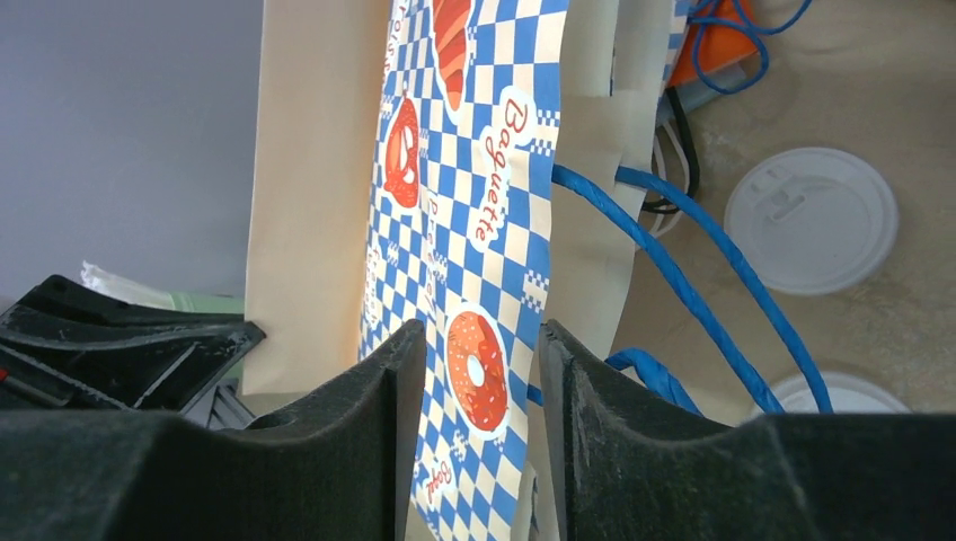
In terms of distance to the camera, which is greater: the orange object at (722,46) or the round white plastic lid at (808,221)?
the orange object
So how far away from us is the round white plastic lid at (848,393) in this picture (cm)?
26.5 centimeters
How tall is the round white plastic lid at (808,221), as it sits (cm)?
3.5 centimeters
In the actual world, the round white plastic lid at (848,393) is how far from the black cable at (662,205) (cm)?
16.0 centimeters
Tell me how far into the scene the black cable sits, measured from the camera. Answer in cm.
34.9 centimeters
